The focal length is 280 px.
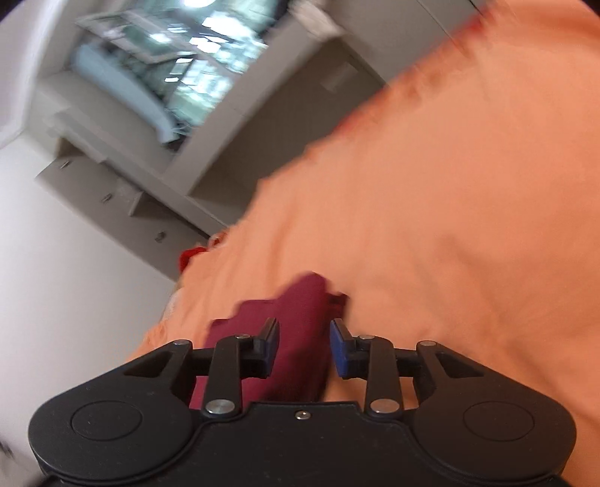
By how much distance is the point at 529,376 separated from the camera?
0.083 m

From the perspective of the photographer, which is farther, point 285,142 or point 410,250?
point 285,142

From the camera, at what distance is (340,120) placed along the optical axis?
1845mm

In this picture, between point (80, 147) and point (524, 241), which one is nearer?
point (524, 241)

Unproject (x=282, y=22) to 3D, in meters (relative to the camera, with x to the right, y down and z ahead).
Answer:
(-0.116, -1.244, 1.082)

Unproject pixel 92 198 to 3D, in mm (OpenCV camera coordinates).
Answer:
(-1664, -465, 1693)

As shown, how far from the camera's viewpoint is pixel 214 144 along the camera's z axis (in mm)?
1513

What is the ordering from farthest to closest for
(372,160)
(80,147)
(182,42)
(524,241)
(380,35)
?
(182,42) → (80,147) → (380,35) → (372,160) → (524,241)

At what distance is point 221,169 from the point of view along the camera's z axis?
2.107m

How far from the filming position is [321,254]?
0.300m

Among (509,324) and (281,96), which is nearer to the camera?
(509,324)

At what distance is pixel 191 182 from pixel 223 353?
1833mm

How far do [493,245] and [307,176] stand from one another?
1.284ft

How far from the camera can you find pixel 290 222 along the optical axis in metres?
0.406

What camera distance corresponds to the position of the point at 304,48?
1.121 metres

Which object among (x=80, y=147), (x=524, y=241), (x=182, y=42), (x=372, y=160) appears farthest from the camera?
(x=182, y=42)

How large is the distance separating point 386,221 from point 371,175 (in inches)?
4.04

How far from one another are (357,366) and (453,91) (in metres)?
0.297

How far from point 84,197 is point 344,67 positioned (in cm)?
215.3

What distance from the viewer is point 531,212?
9.8 cm

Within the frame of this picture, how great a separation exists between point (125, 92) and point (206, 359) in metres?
2.407

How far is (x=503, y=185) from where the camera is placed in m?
0.115

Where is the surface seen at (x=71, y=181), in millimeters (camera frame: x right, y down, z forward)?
(-1853, -611, 1590)
